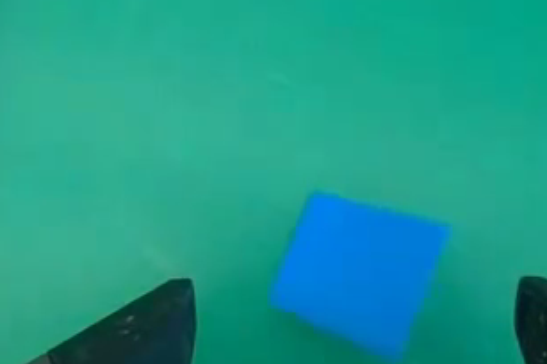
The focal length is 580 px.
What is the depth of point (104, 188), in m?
0.136
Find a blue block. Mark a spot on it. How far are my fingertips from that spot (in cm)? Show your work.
Where the fingertips would meet: pixel (354, 312), depth: about 11.0 cm
Blue block: pixel (357, 272), depth: about 13.0 cm
Forward = object depth - fingertip depth = 13.0 - 11.0 = 2.0 cm
Right of the fingertips: about 0.3 cm
Down from the fingertips: about -0.5 cm
Total distance = sqrt(forward^2 + right^2 + down^2) = sqrt(2.0^2 + 0.3^2 + (-0.5)^2) = 2.1 cm
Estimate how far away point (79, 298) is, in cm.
13.3
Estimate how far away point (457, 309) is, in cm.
13.7
